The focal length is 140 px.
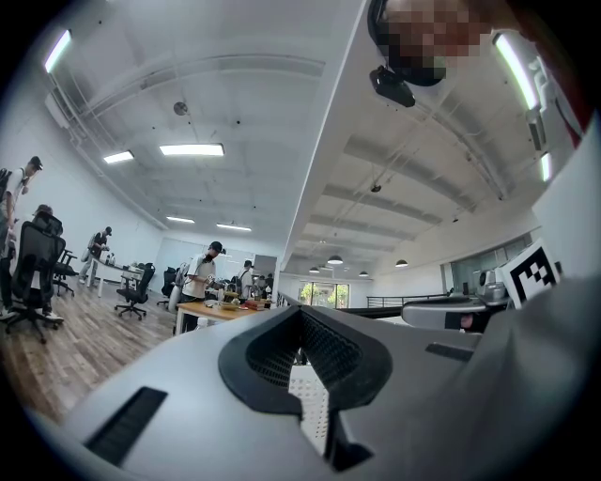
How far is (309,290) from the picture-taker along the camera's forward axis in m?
5.975

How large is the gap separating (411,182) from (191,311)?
4.884m

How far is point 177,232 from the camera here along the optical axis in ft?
15.772

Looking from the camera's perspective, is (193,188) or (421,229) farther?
(421,229)

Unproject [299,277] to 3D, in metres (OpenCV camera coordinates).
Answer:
(-0.013, 1.902, 6.345)

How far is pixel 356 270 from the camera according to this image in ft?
21.612

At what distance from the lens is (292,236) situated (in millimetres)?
2792

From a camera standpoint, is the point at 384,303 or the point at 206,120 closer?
the point at 206,120

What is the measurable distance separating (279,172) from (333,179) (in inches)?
52.76

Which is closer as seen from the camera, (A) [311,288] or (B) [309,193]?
(B) [309,193]

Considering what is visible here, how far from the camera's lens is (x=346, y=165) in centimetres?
284.3

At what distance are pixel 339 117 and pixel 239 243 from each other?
5.395m

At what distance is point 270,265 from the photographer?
5.338 meters

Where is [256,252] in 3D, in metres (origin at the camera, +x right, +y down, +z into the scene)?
(-1.662, 0.626, 5.387)

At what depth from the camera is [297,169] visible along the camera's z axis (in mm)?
3055

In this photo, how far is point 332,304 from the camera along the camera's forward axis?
5.883 metres

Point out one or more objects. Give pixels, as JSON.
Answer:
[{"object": "basket wall", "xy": [310, 405]}]

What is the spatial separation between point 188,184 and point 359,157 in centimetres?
474.2
